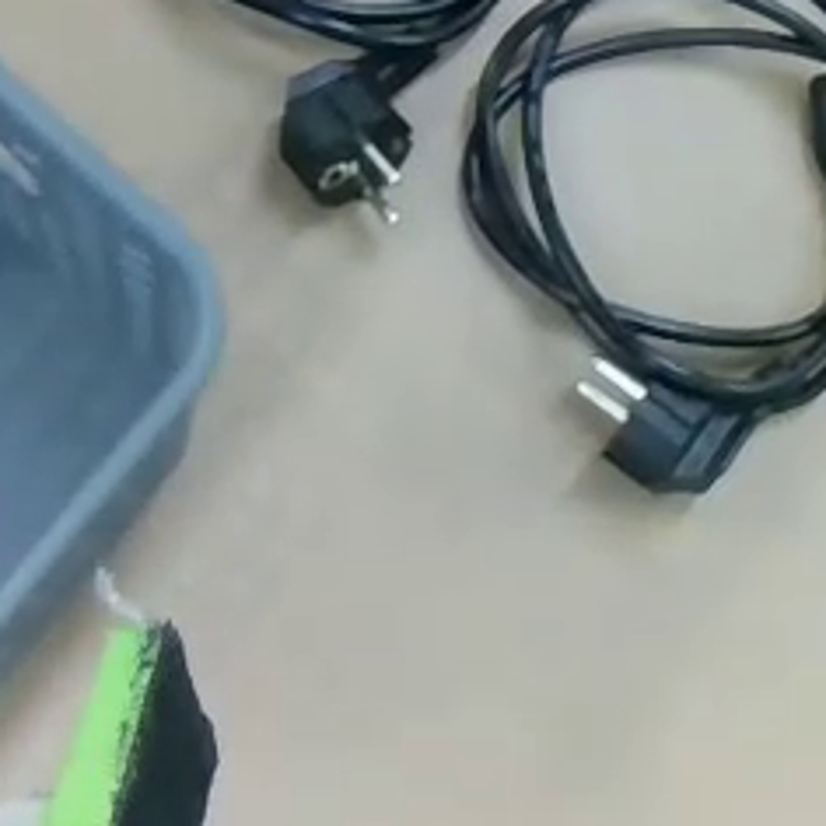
Along the camera's viewing axis, the plug at 341,141 is 373 millimetres out.
To grasp the plug at 341,141, the gripper must open about 40 millimetres.
